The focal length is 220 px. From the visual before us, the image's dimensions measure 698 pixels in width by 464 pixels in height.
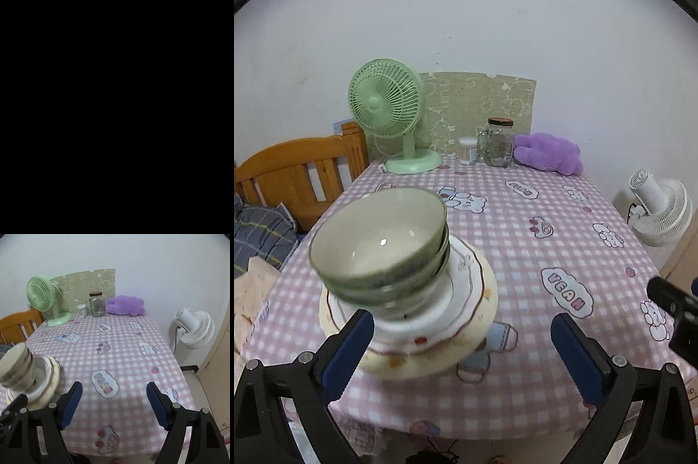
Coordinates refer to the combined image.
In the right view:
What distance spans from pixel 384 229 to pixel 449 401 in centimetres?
19.1

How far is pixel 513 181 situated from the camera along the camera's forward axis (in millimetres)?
556

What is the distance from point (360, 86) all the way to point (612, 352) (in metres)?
0.686

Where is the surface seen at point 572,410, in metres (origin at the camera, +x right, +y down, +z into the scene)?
(0.115, 0.184, 0.152)

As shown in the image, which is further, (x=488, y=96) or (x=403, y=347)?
(x=488, y=96)

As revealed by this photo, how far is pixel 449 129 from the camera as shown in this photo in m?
0.664

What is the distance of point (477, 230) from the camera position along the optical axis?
38.1cm

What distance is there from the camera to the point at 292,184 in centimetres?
73.3

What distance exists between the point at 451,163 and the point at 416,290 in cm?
54.1

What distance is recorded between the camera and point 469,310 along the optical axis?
20.3 cm

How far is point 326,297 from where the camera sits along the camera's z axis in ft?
0.669

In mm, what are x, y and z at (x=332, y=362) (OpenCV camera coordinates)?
(-49, 47, 59)

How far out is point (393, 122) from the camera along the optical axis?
45.3 cm

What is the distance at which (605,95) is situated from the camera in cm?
53.3

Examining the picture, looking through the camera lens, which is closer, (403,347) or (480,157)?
(403,347)

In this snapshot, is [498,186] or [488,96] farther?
[488,96]

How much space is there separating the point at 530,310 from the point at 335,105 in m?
0.834
